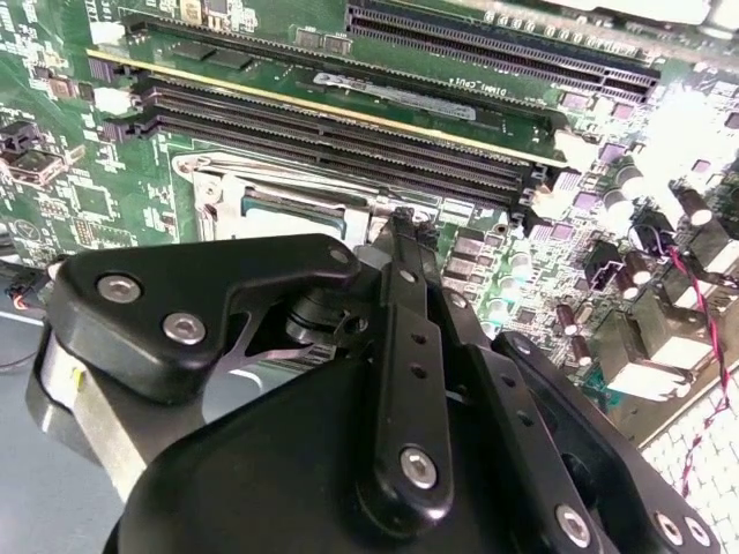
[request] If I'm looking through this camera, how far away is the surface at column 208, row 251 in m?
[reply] Roughly 0.090m.
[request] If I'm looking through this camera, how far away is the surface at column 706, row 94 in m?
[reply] Roughly 0.135m.
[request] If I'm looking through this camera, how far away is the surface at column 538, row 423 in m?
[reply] Roughly 0.082m.
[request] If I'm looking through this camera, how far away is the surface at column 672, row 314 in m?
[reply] Roughly 0.169m.
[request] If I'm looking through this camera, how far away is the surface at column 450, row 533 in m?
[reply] Roughly 0.063m.
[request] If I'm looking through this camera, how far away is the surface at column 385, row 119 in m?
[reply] Roughly 0.121m.
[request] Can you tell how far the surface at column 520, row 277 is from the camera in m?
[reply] Roughly 0.179m.
